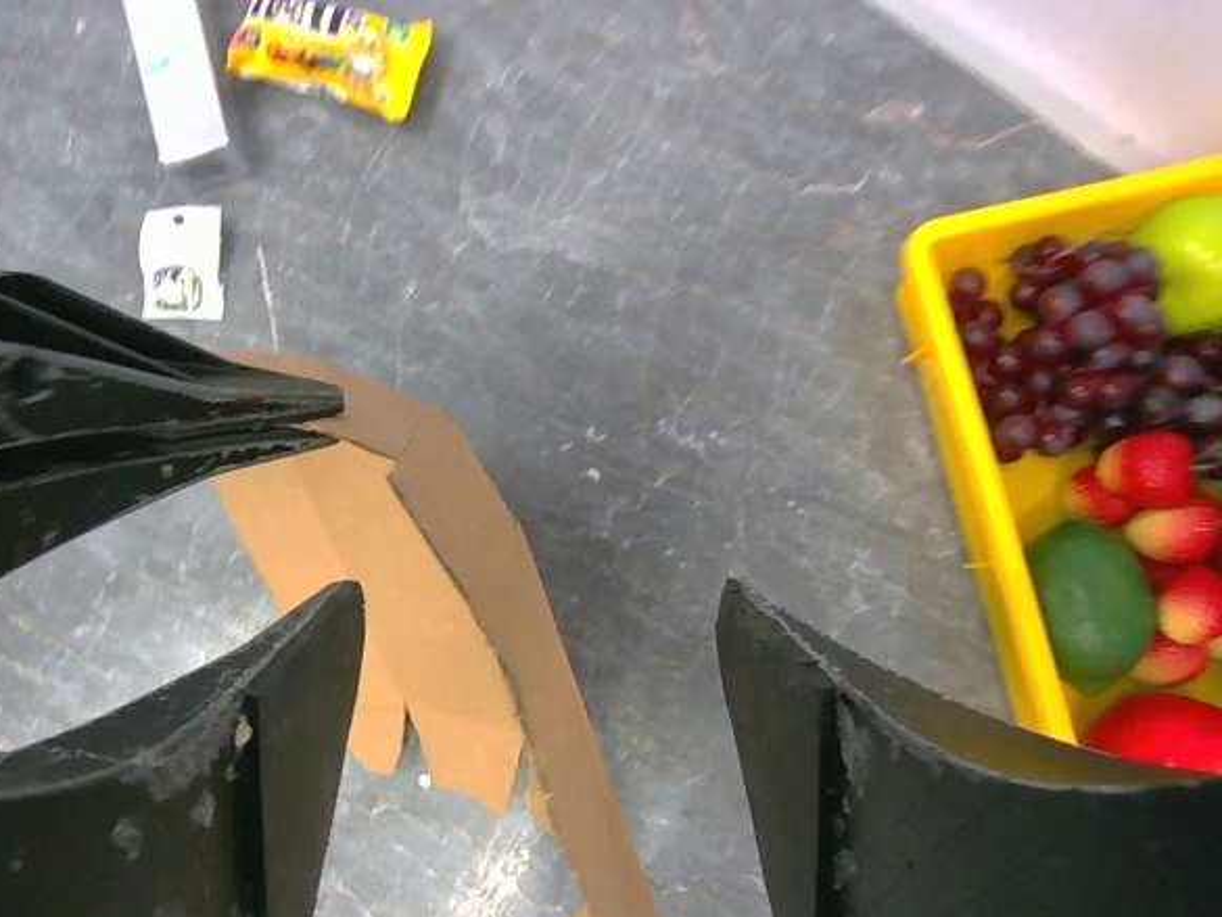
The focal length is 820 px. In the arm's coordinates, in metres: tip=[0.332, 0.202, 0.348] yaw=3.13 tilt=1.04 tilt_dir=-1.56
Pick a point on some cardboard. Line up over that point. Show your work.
Cardboard: at (443, 537)
Going straight down, the gripper lands at: (563, 623)
Error right in the picture: about -0.022 m
Error up in the picture: about 0.016 m
Picture right, in the arm's axes = (cos(yaw), sin(yaw)) = (cos(3.13), sin(3.13)) = (-1.000, 0.012)
Picture up, in the arm's axes = (-sin(yaw), cos(yaw)) = (-0.012, -1.000)
Move = error right * picture right + error up * picture up = -0.022 * (-1.000, 0.012) + 0.016 * (-0.012, -1.000) = (0.022, -0.016) m
Goal = tip + move = (0.332, 0.202) + (0.022, -0.016) = (0.354, 0.186) m
Length of the move = sqrt(0.022^2 + (-0.016)^2) = 0.027 m
Lined up before the move (within 0.02 m)? 0.027 >= 0.02, so no
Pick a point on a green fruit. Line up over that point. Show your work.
Green fruit: at (1099, 606)
Going straight down, the gripper lands at: (563, 623)
Error right in the picture: about 0.272 m
Error up in the picture: about 0.004 m
Picture right, in the arm's axes = (cos(yaw), sin(yaw)) = (cos(3.13), sin(3.13)) = (-1.000, 0.012)
Picture up, in the arm's axes = (-sin(yaw), cos(yaw)) = (-0.012, -1.000)
Move = error right * picture right + error up * picture up = 0.272 * (-1.000, 0.012) + 0.004 * (-0.012, -1.000) = (-0.272, -0.001) m
Goal = tip + move = (0.332, 0.202) + (-0.272, -0.001) = (0.060, 0.201) m
Length of the move = sqrt((-0.272)^2 + (-0.001)^2) = 0.272 m
Lined up before the move (within 0.02 m)? 0.272 >= 0.02, so no
